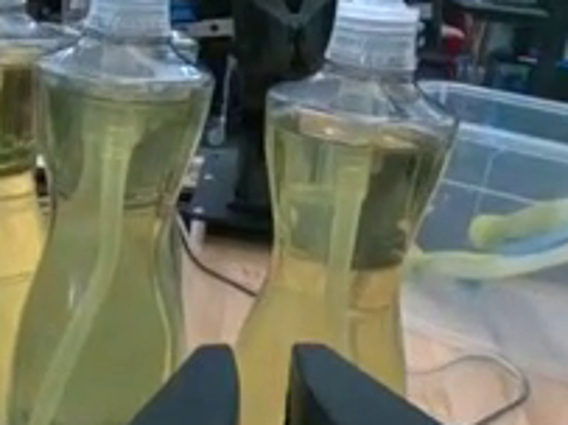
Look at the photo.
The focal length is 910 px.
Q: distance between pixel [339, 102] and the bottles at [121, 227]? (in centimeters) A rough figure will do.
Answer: 8
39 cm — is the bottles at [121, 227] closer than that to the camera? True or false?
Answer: true
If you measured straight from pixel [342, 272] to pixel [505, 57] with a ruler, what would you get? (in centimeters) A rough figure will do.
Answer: 432
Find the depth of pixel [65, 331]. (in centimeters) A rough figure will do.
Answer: 31
